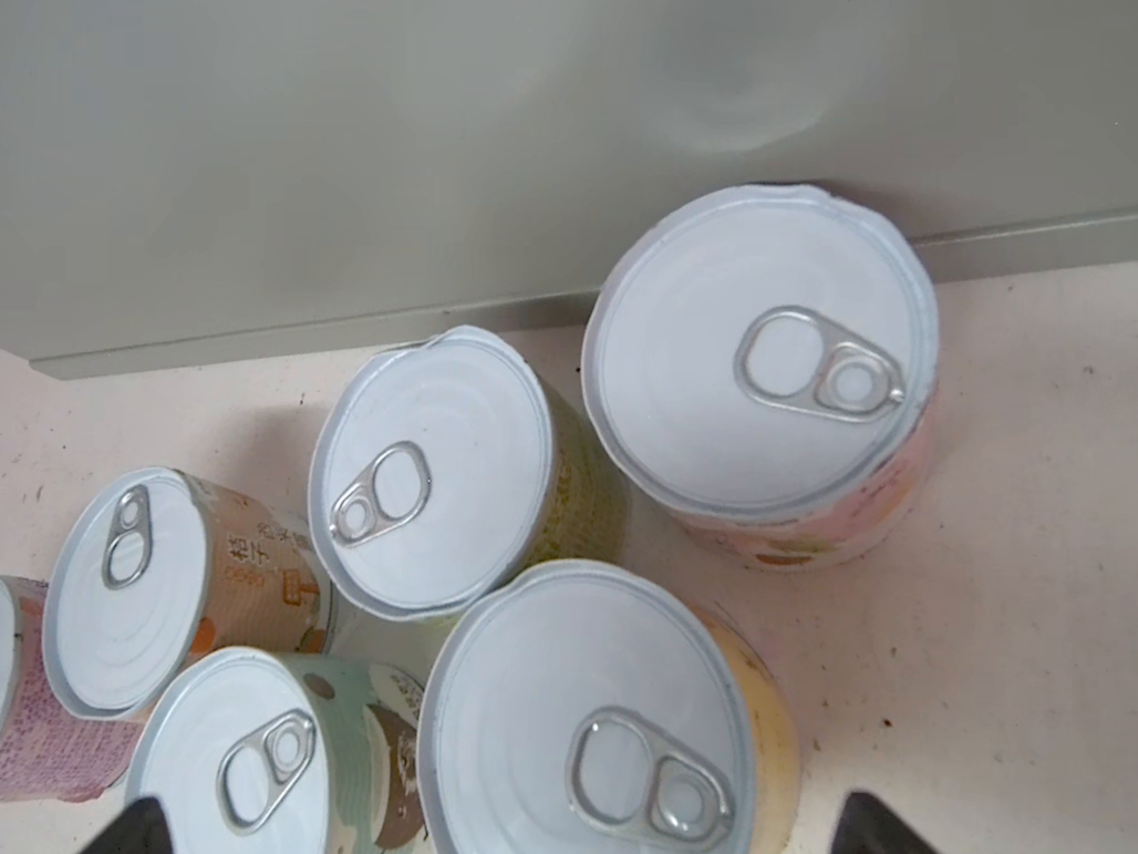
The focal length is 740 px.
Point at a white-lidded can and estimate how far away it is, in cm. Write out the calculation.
Pixel: (765, 319)
Edges: (582, 372), (936, 381)
Span in pixels = √((936 - 582)² + (381 - 372)²) = 354 px
Physical span ≈ 7.4 cm
Depth = focal length × physical span / span in pixels = 740 × 7.4 / 354 = 15.5 cm
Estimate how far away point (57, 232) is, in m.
0.250
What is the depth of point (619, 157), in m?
0.177
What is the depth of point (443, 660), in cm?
17.5
